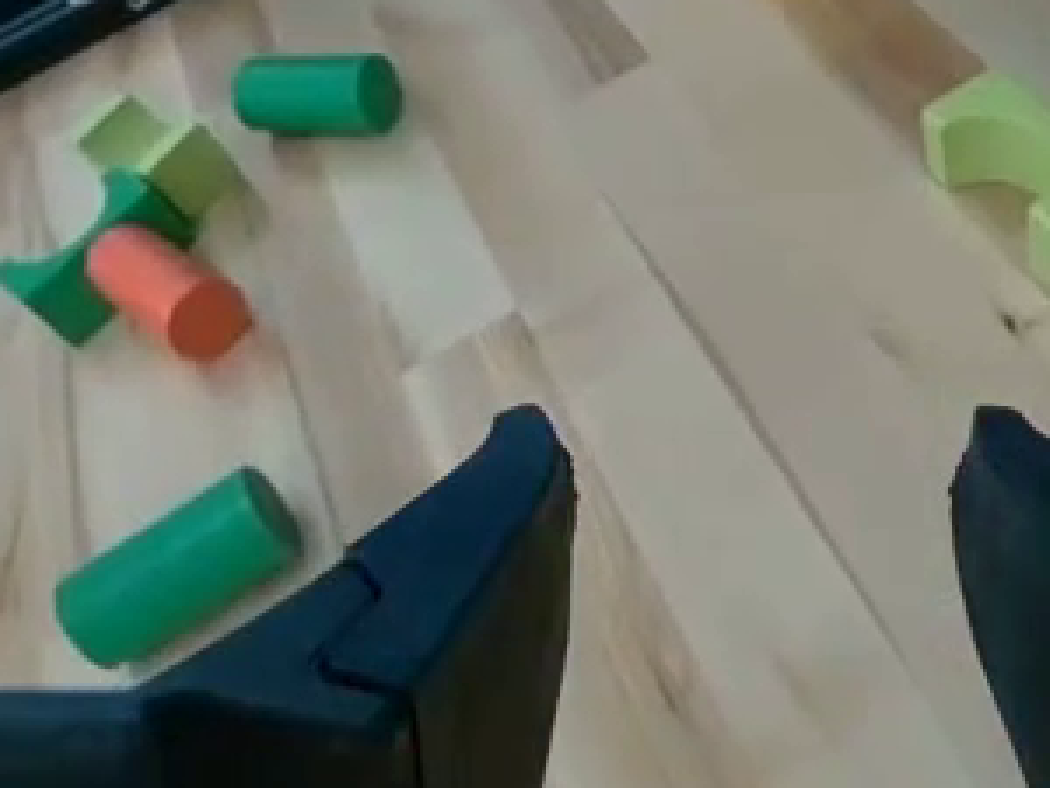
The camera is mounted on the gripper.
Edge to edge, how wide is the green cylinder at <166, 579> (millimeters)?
31 millimeters
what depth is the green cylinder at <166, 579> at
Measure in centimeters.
31.3 centimeters
